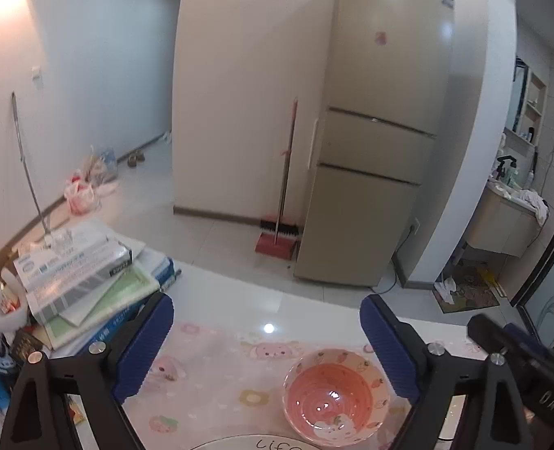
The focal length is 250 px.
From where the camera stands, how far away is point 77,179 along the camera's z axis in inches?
70.04

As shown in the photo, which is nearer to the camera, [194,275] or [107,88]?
[194,275]

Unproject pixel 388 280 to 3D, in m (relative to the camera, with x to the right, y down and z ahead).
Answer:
(0.737, 0.360, 1.511)

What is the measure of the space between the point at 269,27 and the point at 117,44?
1.905 metres

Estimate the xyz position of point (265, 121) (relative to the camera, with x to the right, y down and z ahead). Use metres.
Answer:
(-0.064, -0.615, 1.405)

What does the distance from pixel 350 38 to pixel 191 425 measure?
45.43 inches

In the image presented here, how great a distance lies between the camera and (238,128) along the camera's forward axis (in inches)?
56.77

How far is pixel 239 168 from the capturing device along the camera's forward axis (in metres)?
1.584

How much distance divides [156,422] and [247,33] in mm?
1624

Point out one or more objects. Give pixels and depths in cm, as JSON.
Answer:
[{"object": "pink-patterned tablecloth", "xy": [204, 366], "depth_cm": 27.2}, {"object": "fridge", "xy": [380, 137], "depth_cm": 94.5}, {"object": "pink bowl", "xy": [333, 400], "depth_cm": 24.1}, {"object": "broom", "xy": [282, 199], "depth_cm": 137.6}]

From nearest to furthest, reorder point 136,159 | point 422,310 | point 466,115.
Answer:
point 466,115
point 422,310
point 136,159

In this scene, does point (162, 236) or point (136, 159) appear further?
point (136, 159)

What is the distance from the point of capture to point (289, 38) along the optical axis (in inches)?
44.47

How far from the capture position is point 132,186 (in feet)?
6.911

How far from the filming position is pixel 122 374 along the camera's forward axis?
60 millimetres

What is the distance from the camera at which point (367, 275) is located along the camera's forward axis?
1352mm

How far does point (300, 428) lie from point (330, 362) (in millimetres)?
90

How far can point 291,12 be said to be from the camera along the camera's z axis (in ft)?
3.402
